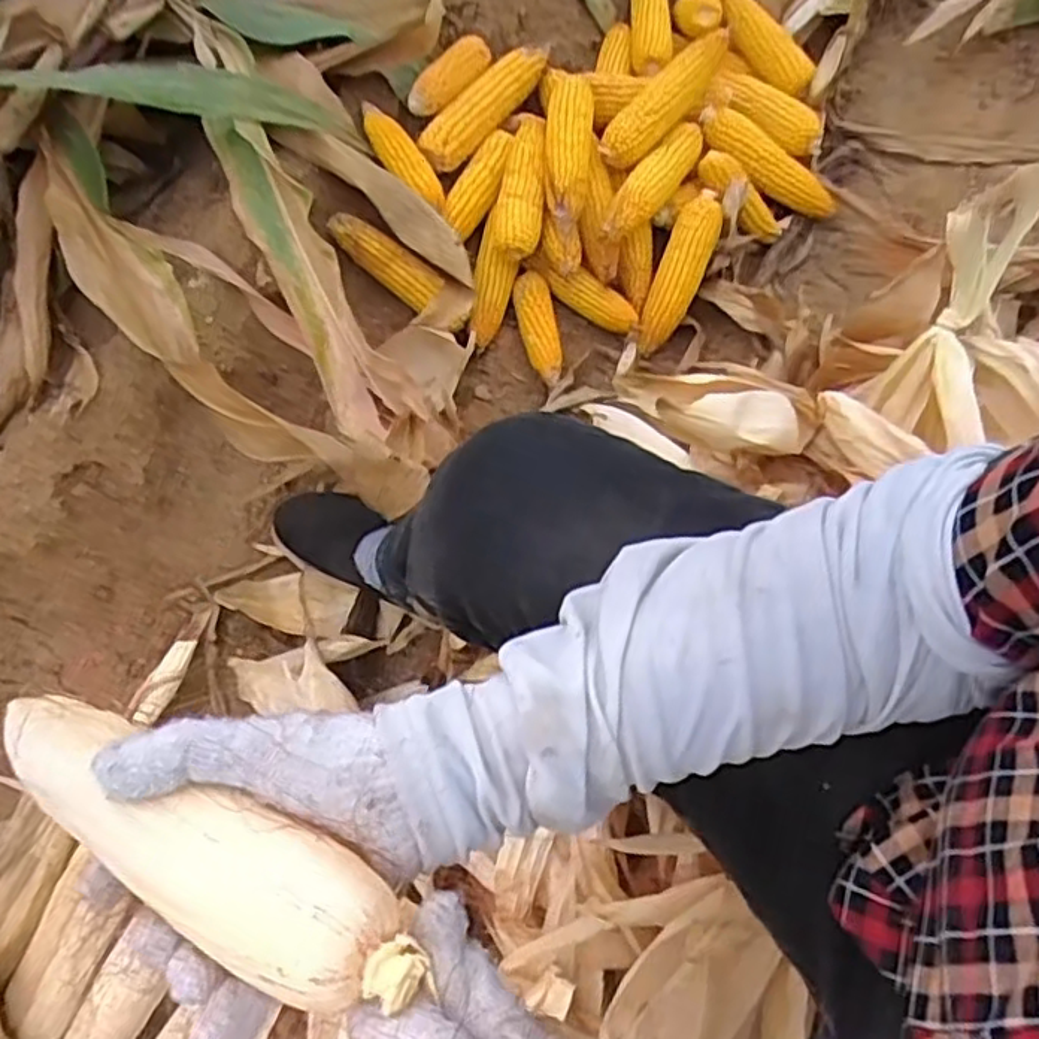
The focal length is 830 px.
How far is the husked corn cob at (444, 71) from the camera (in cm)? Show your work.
Opposite edges: (409, 111), (484, 40)
Physical size ≈ 12.7 cm
Size in the image = √((484 − 409)² + (111 − 40)²) = 103 px
Depth = focal length × physical size / size in the image = 830 × 12.7 / 103 = 102.3 cm
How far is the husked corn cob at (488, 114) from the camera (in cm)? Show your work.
Opposite edges: (540, 48), (428, 160)
Physical size ≈ 19.5 cm
Size in the image = √((540 − 428)² + (160 − 48)²) = 158 px
Depth = focal length × physical size / size in the image = 830 × 19.5 / 158 = 102.4 cm
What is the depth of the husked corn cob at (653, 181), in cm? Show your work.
Opposite edges: (699, 126), (608, 237)
Physical size ≈ 16.9 cm
Size in the image = √((699 − 608)² + (237 − 126)²) = 144 px
Depth = focal length × physical size / size in the image = 830 × 16.9 / 144 = 97.4 cm
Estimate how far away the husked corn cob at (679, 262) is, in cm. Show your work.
Opposite edges: (710, 191), (647, 355)
Physical size ≈ 21.1 cm
Size in the image = √((710 − 647)² + (355 − 191)²) = 176 px
Depth = focal length × physical size / size in the image = 830 × 21.1 / 176 = 99.5 cm
